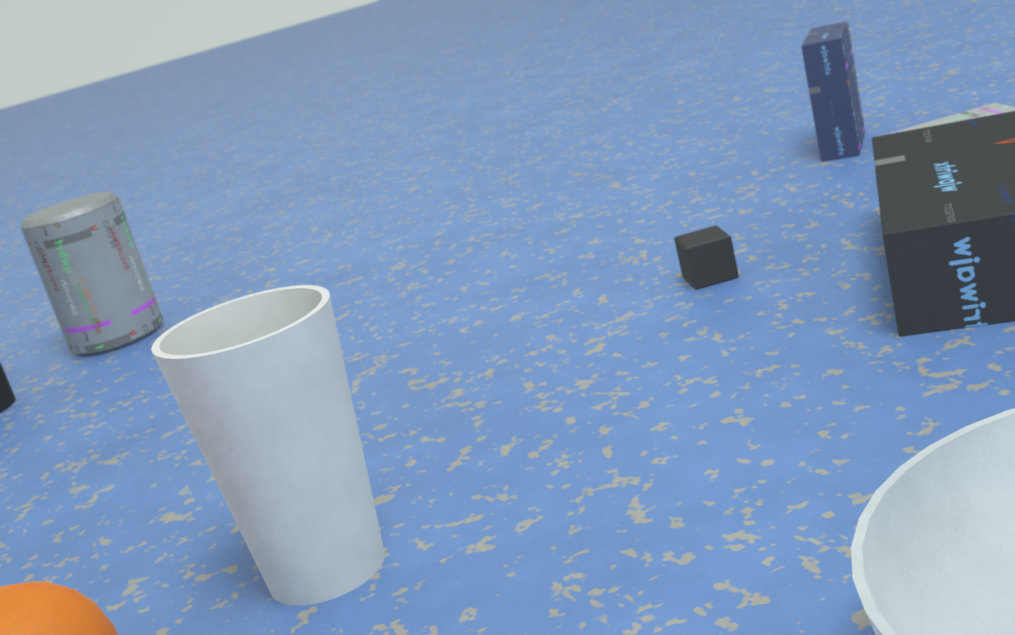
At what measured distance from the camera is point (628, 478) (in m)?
0.512

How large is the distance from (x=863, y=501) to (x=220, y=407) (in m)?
0.242

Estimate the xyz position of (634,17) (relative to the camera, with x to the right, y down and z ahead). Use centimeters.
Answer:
(22.5, -53.0, 212.3)

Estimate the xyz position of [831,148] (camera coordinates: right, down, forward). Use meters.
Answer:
(0.243, -0.127, 0.901)

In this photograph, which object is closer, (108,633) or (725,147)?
(108,633)

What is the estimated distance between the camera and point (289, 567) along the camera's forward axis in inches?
18.61

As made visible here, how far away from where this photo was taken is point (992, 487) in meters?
0.381

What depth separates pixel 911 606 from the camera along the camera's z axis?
342mm

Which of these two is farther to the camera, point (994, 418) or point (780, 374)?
point (780, 374)

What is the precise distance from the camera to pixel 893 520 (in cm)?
35.9

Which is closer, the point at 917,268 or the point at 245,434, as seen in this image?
the point at 245,434

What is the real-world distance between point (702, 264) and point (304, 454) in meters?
0.326

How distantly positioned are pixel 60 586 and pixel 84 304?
509mm

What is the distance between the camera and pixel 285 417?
0.448 m

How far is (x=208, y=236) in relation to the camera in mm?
1237

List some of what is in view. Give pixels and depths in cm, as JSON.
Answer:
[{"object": "box", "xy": [833, 91], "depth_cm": 88.5}, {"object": "block", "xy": [706, 257], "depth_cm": 70.5}]

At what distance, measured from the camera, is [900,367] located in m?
0.545

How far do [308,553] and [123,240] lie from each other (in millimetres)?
507
